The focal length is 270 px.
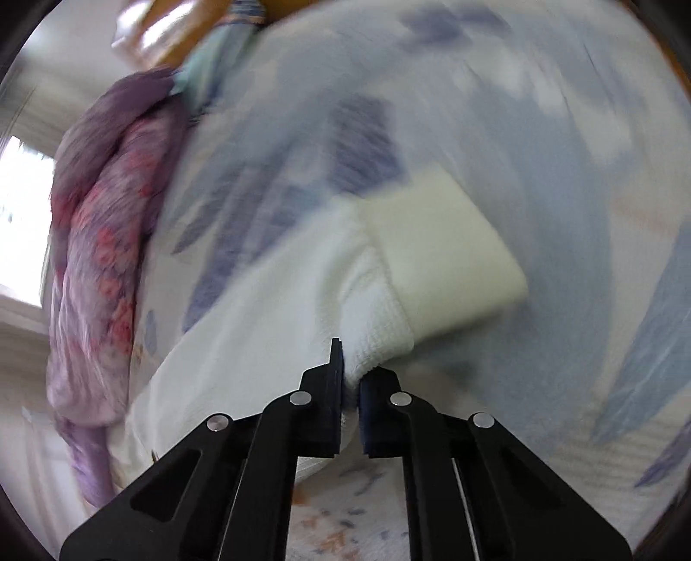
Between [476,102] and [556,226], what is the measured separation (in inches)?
5.20

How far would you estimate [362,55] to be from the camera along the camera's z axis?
0.855 feet

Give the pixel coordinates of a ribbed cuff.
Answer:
(445,255)

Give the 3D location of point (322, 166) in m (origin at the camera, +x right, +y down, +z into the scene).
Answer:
(-0.021, -0.108, 0.238)

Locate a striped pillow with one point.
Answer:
(215, 52)

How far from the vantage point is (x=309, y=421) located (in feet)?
0.238

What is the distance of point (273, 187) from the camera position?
0.868 feet

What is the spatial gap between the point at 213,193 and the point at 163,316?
0.195 metres

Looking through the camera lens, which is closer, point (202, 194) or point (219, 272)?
point (219, 272)

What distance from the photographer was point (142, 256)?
427 mm

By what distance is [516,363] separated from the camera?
12.9cm

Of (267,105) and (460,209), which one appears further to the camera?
(267,105)

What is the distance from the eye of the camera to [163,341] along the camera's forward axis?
0.311 m

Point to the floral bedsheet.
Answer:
(561, 129)

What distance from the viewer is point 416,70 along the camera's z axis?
21.3cm

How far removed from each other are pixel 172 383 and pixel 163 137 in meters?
0.524

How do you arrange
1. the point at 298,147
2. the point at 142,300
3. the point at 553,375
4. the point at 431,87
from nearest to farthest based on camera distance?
the point at 553,375 < the point at 431,87 < the point at 298,147 < the point at 142,300

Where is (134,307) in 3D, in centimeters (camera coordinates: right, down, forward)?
(-41.5, 5.4, 39.9)

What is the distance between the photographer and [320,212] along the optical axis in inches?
8.62

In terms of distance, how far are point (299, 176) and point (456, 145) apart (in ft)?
0.495
